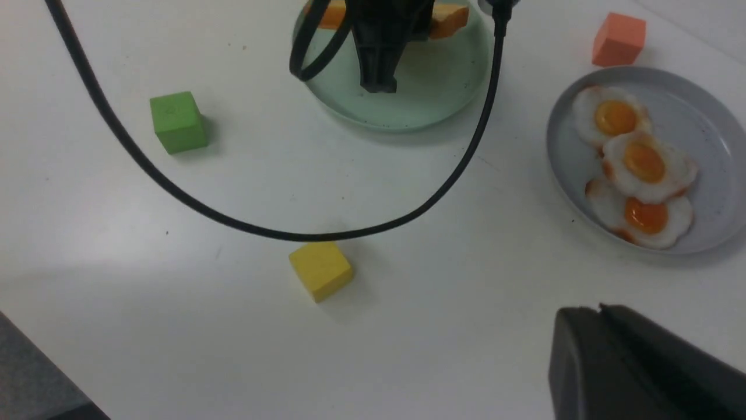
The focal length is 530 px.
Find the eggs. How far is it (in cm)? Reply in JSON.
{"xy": [641, 163], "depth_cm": 45.7}
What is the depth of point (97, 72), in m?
0.49
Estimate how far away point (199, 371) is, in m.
0.39
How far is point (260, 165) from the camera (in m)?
0.46
